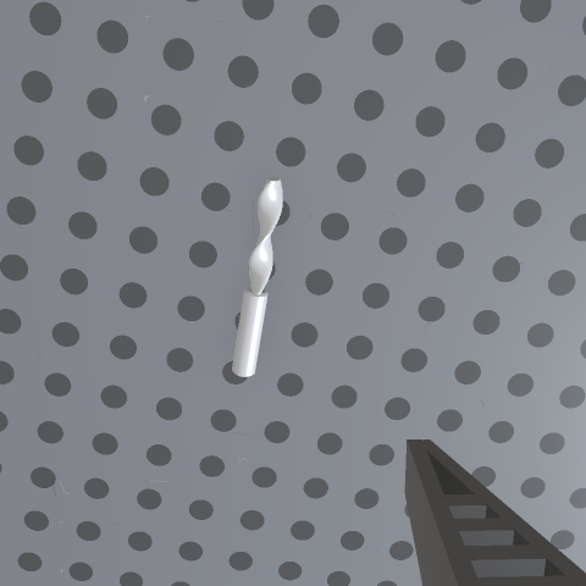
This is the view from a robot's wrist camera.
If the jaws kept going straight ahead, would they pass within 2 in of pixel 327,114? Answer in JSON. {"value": false}
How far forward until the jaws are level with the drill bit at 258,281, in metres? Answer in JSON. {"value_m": 0.098}
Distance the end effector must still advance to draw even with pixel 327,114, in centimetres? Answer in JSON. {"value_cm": 10.4}
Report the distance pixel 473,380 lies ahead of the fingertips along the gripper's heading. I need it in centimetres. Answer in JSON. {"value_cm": 10.5}
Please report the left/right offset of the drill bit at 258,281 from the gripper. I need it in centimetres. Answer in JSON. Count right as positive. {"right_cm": 1.6}
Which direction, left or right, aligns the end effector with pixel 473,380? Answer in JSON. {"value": "right"}
